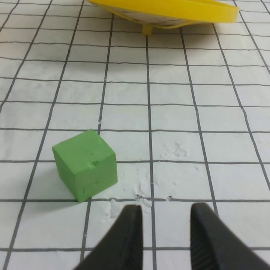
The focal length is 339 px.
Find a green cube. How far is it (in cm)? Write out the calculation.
Location: (85, 164)
Endpoints: (71, 137), (102, 191)
Apparent span = sqrt((102 - 71)**2 + (191 - 137)**2) = 62 px
Real span ~ 4.7 cm
Distance = focal length * real span / apparent span = 339 * 4.7 / 62 = 25.7 cm
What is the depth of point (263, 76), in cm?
38.9
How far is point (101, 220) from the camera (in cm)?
24.5
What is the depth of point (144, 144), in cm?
30.3
